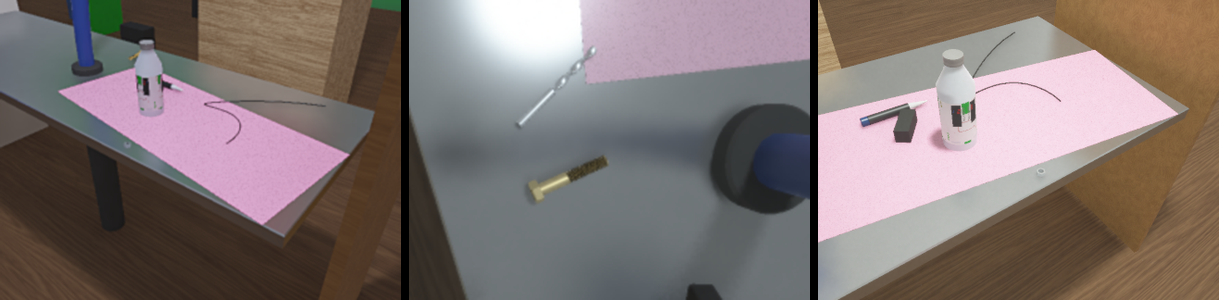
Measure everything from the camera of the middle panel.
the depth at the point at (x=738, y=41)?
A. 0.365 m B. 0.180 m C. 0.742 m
A

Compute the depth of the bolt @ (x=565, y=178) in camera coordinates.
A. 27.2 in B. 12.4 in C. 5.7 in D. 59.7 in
B

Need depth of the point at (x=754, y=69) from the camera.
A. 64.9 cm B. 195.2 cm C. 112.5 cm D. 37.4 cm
D

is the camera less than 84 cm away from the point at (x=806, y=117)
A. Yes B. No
A

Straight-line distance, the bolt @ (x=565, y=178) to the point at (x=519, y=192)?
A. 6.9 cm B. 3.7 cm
B

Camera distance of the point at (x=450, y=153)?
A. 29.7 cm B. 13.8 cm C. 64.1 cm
A

